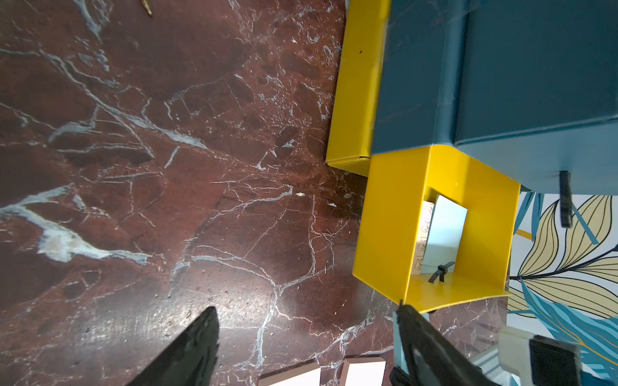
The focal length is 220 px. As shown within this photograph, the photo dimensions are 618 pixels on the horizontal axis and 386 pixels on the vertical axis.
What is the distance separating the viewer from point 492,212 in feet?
0.88

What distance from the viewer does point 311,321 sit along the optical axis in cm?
27.3

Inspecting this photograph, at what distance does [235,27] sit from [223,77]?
0.05m

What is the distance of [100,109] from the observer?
169 mm

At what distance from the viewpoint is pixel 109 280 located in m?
0.17

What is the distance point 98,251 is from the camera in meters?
0.17

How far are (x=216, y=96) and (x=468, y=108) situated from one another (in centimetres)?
20.8

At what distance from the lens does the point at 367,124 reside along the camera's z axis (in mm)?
207

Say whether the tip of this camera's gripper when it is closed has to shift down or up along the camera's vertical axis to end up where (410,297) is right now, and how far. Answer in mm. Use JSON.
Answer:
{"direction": "down", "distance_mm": 30}

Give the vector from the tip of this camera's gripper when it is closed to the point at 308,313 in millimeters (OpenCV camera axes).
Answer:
(0, 92, 176)

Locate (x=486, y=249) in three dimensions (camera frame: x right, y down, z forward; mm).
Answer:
(219, 66, 265)

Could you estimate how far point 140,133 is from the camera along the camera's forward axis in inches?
7.17

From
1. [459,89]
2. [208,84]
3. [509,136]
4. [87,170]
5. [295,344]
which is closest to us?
[509,136]

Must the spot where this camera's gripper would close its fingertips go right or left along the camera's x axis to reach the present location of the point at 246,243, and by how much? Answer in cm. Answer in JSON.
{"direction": "left", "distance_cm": 6.6}

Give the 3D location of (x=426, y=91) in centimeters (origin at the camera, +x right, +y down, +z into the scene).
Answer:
(8.5, -6.8, 15.6)

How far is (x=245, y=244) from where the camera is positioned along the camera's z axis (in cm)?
22.9

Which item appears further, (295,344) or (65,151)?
(295,344)

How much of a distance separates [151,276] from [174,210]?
5.5 centimetres

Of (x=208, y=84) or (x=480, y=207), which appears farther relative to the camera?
(x=480, y=207)

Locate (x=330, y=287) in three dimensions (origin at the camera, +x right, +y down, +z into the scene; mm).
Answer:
(30, 119, 288)

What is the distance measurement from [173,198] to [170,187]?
0.39 inches

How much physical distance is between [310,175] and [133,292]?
7.85 inches

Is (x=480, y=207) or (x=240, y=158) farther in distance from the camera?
(x=480, y=207)

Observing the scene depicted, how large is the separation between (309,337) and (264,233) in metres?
0.14

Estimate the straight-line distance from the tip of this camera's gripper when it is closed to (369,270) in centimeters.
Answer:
10.8

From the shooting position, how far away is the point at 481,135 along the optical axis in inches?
5.01

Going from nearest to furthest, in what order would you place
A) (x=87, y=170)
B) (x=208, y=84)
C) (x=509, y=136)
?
(x=509, y=136)
(x=87, y=170)
(x=208, y=84)
